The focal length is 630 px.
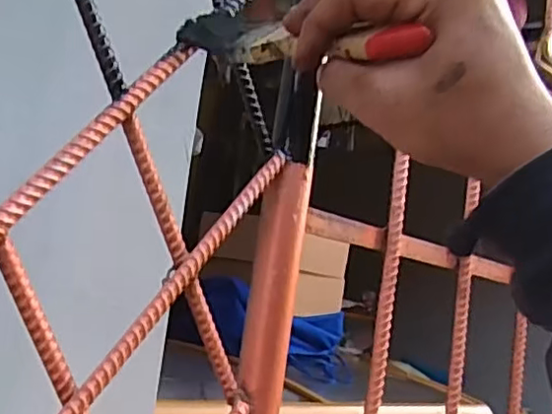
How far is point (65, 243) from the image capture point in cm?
42.9

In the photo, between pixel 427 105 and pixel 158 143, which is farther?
pixel 158 143

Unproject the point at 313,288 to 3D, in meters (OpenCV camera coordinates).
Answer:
(0.078, 0.167, 1.302)

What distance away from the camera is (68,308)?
437 millimetres

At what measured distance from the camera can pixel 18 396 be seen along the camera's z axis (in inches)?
15.67

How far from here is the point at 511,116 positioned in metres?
0.247

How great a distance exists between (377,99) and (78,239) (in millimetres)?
260

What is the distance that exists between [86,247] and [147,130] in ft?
0.415

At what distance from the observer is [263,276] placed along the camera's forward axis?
430 millimetres

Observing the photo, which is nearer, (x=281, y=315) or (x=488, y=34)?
(x=488, y=34)

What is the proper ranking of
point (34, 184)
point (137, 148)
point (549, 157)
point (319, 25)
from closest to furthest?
point (549, 157), point (319, 25), point (34, 184), point (137, 148)

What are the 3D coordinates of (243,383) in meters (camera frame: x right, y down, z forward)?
(-0.021, 0.117, 0.417)

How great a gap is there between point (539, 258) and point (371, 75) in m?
0.097

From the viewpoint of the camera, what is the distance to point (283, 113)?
1.459 feet

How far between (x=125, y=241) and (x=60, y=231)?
4.7 centimetres

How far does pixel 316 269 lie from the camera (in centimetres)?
129.3

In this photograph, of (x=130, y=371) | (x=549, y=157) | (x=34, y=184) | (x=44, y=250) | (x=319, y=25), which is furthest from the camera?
(x=130, y=371)

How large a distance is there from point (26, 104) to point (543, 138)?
1.088ft

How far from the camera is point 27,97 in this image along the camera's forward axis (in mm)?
428

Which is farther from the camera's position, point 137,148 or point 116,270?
point 116,270

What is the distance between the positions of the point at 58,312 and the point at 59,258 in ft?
0.127

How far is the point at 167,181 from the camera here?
51.7 cm

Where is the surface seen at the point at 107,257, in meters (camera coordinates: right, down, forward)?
(-0.121, 0.036, 0.447)
